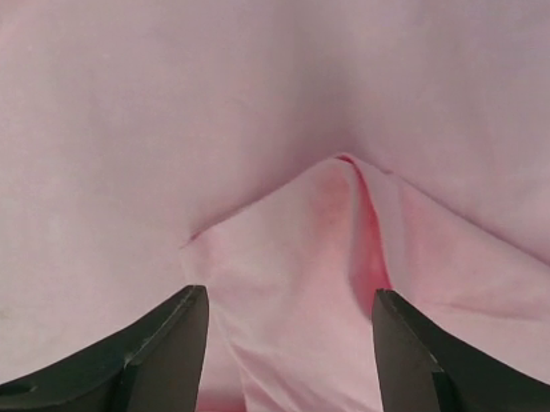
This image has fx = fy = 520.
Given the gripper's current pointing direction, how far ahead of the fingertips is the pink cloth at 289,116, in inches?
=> 4.3 in
